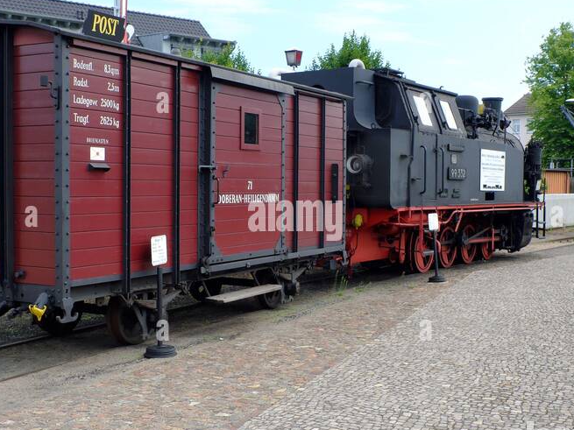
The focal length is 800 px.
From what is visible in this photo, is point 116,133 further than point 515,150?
No

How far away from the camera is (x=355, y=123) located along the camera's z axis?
14.0 metres

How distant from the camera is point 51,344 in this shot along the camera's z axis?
349 inches

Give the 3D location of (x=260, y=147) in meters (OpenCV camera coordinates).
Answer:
(-0.34, -0.86, 10.30)

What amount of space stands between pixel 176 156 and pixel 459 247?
33.8ft

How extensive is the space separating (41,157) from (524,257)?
49.4 feet

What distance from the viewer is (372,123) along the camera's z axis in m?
14.3

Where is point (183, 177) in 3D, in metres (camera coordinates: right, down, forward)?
(-1.15, -0.42, 8.96)

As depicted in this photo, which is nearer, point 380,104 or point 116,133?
point 116,133

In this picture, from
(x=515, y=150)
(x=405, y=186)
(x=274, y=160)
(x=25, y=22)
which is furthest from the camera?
(x=515, y=150)

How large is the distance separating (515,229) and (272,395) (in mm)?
14785

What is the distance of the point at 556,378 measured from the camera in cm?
731

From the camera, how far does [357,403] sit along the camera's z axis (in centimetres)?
644

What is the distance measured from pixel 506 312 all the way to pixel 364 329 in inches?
95.9

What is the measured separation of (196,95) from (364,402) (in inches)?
168

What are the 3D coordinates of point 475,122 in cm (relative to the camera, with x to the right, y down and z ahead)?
(417, -205, 1775)

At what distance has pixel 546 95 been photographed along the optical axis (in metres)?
56.4

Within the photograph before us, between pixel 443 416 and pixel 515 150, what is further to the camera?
pixel 515 150

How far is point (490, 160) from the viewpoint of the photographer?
1786 centimetres

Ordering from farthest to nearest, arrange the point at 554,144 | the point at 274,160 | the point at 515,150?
the point at 554,144 > the point at 515,150 > the point at 274,160

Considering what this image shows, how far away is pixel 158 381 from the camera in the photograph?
7.18 metres

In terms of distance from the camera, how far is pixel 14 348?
8614 millimetres

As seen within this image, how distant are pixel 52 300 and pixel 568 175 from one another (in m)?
37.5
